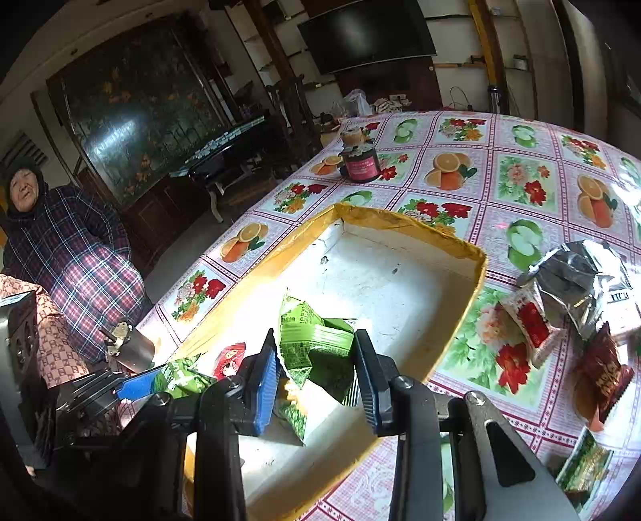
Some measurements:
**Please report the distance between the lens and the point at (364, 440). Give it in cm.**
About 14.5 centimetres.

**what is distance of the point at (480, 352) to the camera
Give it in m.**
About 0.156 metres.

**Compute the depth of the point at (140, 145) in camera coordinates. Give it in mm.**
About 1968 millimetres.

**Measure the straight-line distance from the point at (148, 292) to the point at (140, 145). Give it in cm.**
About 166.3 centimetres.

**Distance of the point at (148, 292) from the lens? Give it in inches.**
About 77.8 inches.

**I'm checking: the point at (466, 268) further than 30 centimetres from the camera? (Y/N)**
N.

